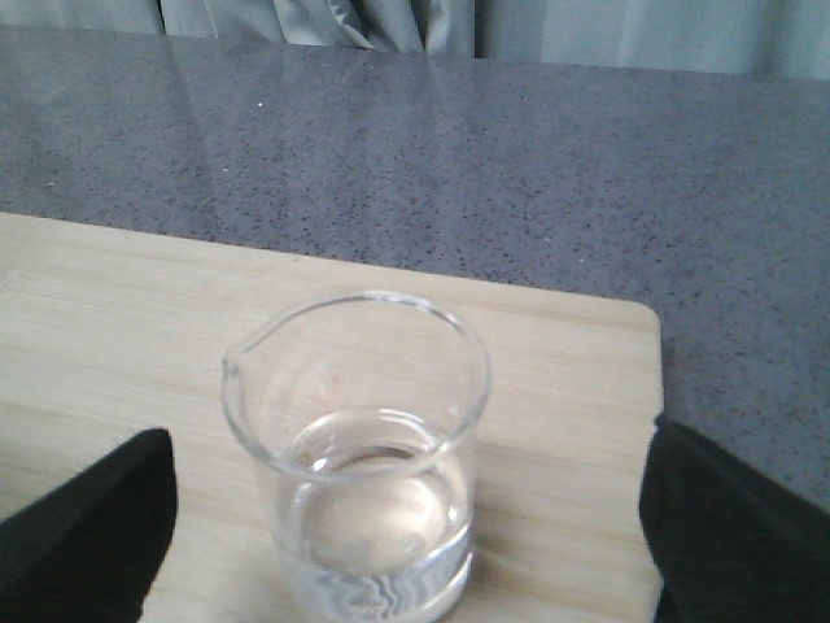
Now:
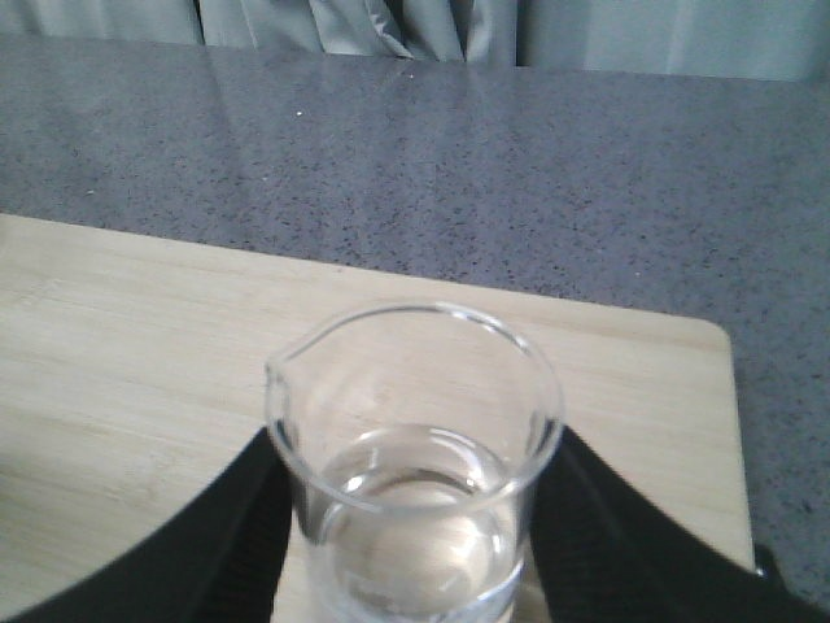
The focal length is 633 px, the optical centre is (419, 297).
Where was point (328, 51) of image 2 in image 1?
[289, 41]
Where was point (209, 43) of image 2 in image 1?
[169, 32]
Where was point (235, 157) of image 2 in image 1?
[196, 148]
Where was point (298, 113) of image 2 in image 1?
[259, 104]
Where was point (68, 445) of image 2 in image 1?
[32, 430]
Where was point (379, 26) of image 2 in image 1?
[339, 17]
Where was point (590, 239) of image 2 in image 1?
[539, 228]
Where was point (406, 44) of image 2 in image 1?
[367, 35]
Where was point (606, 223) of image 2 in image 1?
[555, 212]
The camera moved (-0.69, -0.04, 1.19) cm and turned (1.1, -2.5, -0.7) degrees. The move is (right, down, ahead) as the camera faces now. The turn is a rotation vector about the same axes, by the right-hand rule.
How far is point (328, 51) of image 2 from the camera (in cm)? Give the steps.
In image 1: (289, 41)
Lens distortion: small
Without the rotation = (289, 41) rotated by (-1.1, 2.5, 0.7) degrees = (321, 56)
Disparity in x = 321 - 328 = -7 px, too small to triangulate
Depth ≈ 55.4 cm
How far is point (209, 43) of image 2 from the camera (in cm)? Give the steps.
In image 1: (169, 32)
Lens distortion: small
Without the rotation = (169, 32) rotated by (-1.1, 2.5, 0.7) degrees = (205, 47)
Disparity in x = 205 - 209 = -4 px, too small to triangulate
Depth ≈ 58.7 cm
